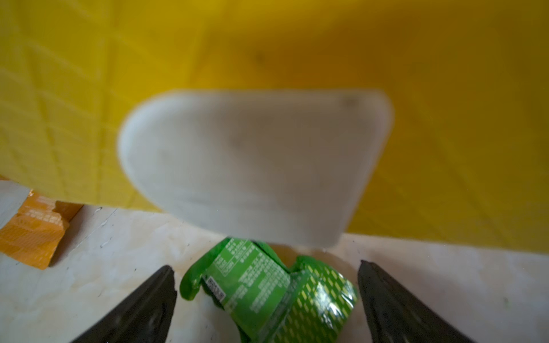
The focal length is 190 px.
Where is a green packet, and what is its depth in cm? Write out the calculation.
Location: (284, 305)
Opposite edges: (186, 272), (346, 320)
Apparent size = √((346 - 186)² + (320 - 272)²) = 167 px
Real size ≈ 8.9 cm
Depth = focal length × real size / apparent size = 190 × 8.9 / 167 = 10.1 cm
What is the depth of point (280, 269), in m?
0.107
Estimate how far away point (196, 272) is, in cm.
11.2
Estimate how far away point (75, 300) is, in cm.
12.4
